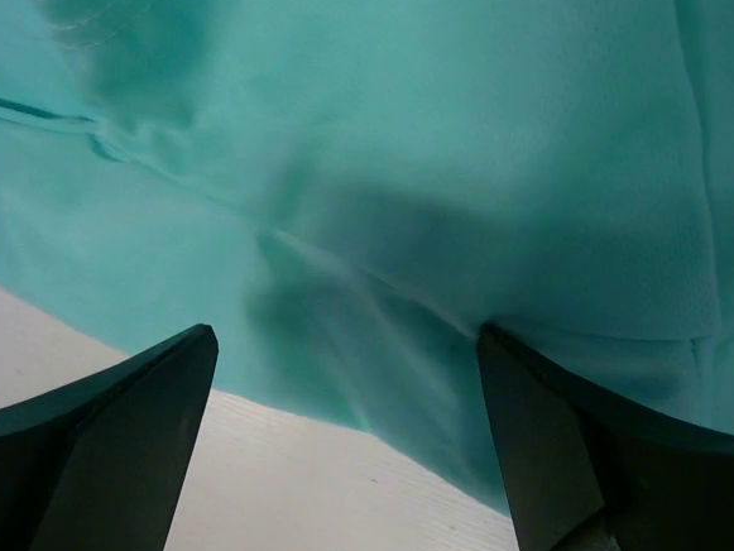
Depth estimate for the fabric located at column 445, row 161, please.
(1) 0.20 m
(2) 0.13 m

(2) 0.13 m

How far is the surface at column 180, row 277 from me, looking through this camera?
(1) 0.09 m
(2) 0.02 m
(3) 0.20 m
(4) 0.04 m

(3) 0.20 m

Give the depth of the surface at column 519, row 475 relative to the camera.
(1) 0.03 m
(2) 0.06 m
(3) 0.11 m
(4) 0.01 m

(3) 0.11 m

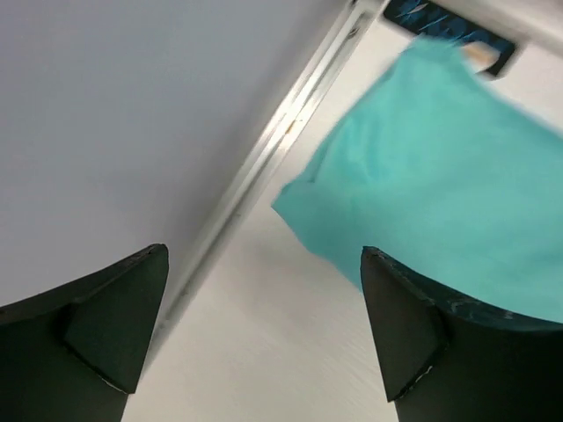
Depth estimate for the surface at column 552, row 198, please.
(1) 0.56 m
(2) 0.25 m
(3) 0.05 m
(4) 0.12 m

(2) 0.25 m

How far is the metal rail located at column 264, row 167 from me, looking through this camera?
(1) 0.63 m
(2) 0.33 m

(2) 0.33 m

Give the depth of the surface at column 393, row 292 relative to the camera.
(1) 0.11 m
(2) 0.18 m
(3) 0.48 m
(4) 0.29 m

(1) 0.11 m

